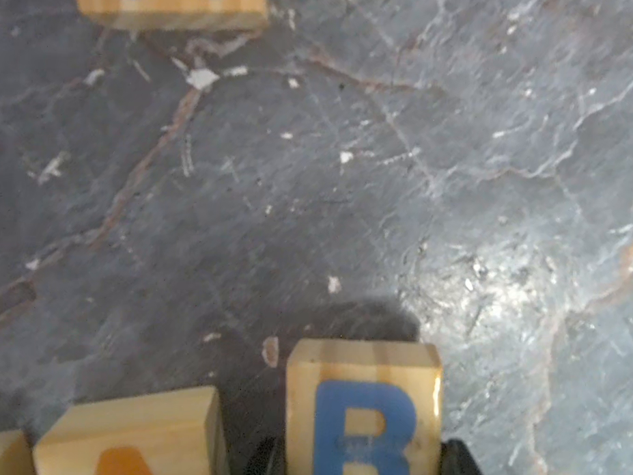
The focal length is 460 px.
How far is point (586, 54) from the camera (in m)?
0.099
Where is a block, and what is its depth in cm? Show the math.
Location: (363, 388)
Edge pixels: (286, 435), (439, 438)
Apparent size = √((439 - 286)² + (438 - 435)²) = 153 px
Physical size ≈ 2.9 cm
Distance = focal length · physical size / apparent size = 460 · 2.9 / 153 = 8.7 cm
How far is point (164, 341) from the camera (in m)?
0.096
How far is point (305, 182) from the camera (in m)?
0.095
